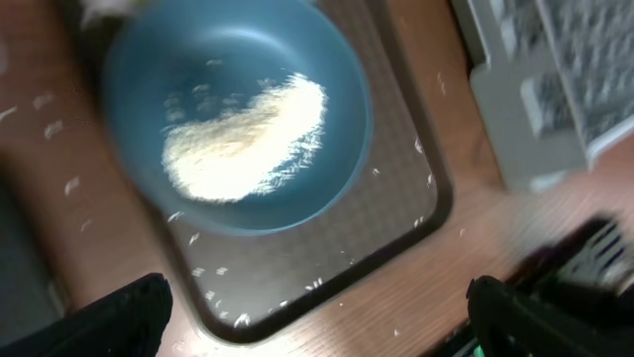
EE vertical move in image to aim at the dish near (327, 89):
up
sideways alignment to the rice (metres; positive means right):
-0.07
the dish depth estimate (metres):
0.31
